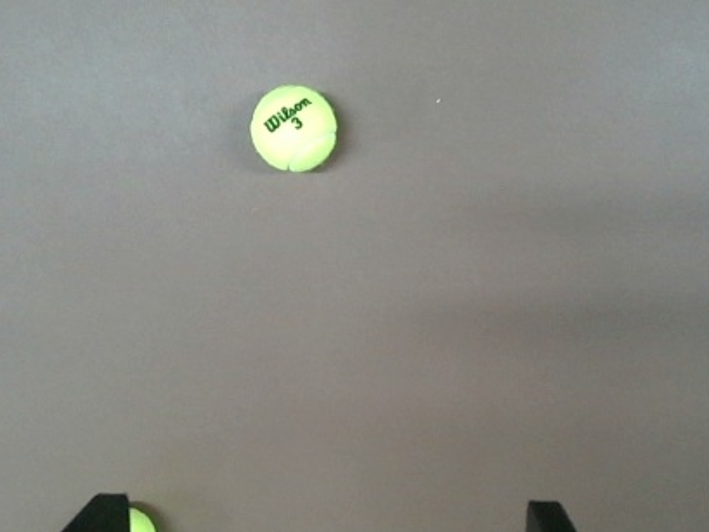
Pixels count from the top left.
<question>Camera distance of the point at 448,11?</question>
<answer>Approximately 559 millimetres.</answer>
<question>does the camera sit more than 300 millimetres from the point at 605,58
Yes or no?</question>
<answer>Yes.</answer>
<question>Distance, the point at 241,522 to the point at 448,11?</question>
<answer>Approximately 507 millimetres.</answer>
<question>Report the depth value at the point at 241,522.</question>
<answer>The depth is 652 millimetres.</answer>
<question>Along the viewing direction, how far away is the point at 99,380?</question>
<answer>Its depth is about 628 millimetres.</answer>
